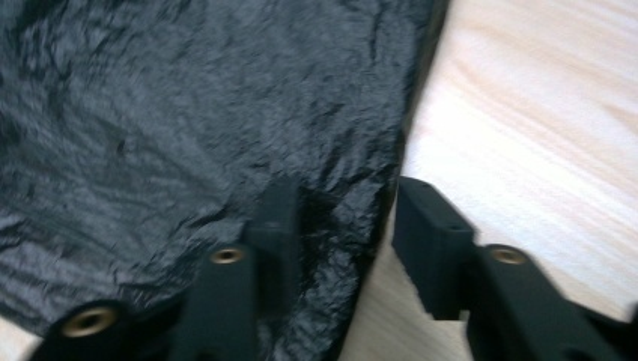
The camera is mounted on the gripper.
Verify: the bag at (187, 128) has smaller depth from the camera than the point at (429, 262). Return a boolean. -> False
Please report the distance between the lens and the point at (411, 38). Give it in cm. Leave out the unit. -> 14.6
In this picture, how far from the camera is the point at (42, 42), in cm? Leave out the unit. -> 17.1
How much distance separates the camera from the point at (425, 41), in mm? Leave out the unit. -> 146
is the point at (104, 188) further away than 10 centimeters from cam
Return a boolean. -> True
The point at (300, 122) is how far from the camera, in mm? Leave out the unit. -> 140
